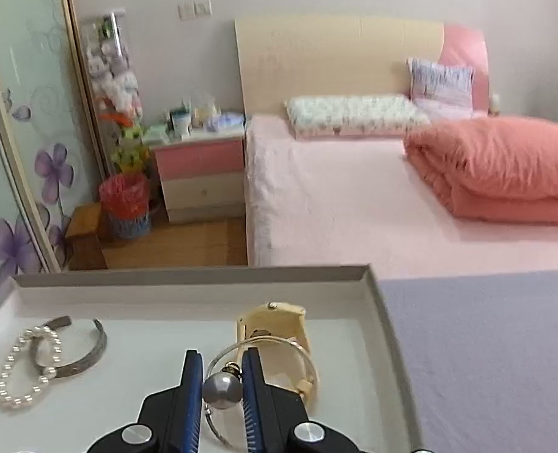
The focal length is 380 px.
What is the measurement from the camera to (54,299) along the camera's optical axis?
0.295m

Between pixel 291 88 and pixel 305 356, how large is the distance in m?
1.928

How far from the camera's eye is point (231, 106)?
2043mm

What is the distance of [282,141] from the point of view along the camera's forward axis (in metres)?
1.640

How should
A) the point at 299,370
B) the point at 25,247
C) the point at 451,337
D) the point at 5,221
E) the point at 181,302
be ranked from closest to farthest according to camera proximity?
the point at 299,370 < the point at 451,337 < the point at 181,302 < the point at 5,221 < the point at 25,247

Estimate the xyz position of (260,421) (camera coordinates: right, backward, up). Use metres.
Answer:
(-0.003, -0.082, -0.047)

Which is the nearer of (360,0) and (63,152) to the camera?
(63,152)

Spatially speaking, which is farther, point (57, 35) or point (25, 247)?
point (57, 35)

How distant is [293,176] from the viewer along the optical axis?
4.356 ft

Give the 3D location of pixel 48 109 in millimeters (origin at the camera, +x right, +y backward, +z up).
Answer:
(-1056, -1482, 588)

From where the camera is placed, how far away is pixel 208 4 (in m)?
1.768

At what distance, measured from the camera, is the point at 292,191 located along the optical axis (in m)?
1.223

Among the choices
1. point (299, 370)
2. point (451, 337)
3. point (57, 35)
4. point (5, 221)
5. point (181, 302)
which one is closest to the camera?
point (299, 370)

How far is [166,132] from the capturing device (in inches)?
73.11

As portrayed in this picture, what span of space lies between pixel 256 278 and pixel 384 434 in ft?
0.509

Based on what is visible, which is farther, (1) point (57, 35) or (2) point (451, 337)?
(1) point (57, 35)

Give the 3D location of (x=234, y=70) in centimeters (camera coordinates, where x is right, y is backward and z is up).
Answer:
(-21.7, -195.4, 86.7)

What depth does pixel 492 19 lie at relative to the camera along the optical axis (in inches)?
73.14

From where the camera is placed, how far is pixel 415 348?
0.256m

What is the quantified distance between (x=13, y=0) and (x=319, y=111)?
4.958ft

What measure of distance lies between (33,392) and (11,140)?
1364 mm

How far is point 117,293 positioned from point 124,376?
85 mm

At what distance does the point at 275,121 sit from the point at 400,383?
182.8cm
